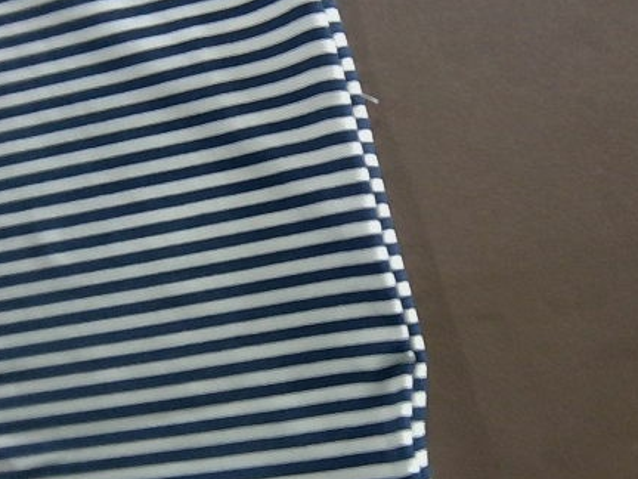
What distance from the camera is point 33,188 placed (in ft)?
0.602

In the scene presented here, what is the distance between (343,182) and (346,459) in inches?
2.57

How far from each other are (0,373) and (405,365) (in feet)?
0.342

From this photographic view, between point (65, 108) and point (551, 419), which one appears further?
point (65, 108)

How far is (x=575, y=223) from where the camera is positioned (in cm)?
15.7

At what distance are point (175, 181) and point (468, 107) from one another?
76 millimetres

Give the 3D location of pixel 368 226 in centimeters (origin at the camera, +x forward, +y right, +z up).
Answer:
(16.4, 1.2, 0.3)

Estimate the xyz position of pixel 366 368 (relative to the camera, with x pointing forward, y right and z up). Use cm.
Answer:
(16.1, 1.1, -3.1)

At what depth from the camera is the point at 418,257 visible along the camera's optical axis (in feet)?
0.542

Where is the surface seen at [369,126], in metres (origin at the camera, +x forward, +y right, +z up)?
(0.170, 0.013, 0.028)

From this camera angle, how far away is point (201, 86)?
176 millimetres

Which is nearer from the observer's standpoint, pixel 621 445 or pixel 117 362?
pixel 621 445

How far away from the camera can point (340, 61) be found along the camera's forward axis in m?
0.170

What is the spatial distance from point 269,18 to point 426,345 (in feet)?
0.295

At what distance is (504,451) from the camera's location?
158mm

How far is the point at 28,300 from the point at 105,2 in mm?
80

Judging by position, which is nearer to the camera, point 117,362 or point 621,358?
point 621,358

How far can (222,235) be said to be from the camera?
0.171 meters

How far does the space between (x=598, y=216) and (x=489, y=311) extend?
34mm

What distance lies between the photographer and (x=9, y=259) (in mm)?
184

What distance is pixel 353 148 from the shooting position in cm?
16.6
